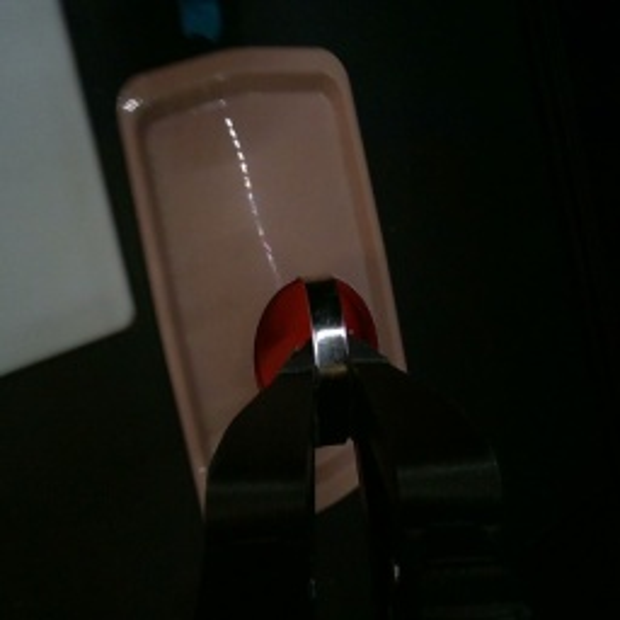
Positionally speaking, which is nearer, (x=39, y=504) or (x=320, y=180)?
(x=39, y=504)

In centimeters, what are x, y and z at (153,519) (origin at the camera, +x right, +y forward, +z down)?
(-9.2, 21.9, 9.2)

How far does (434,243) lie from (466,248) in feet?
0.096

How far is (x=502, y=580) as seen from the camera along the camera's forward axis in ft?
0.211

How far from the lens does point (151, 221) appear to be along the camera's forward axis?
0.725 feet

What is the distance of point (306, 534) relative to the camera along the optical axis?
2.79 inches

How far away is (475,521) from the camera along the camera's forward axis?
0.232 ft

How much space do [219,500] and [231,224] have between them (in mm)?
189

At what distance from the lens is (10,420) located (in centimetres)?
20.3

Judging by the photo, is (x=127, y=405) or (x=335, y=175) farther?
(x=335, y=175)

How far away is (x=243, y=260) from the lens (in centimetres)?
24.4

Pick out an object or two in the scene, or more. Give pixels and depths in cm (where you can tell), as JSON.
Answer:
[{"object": "tiny red cookie cutter", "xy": [308, 323]}, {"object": "pale salmon-pink shallow plate", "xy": [243, 185], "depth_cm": 24.8}]

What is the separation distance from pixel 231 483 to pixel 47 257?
0.199 meters

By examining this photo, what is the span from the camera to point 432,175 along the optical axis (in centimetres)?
29.4

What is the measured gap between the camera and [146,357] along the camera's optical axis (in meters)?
0.224

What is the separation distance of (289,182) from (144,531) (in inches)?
7.25

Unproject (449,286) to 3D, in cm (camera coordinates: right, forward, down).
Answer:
(10.6, 29.2, -1.2)

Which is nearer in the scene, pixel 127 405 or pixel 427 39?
pixel 127 405
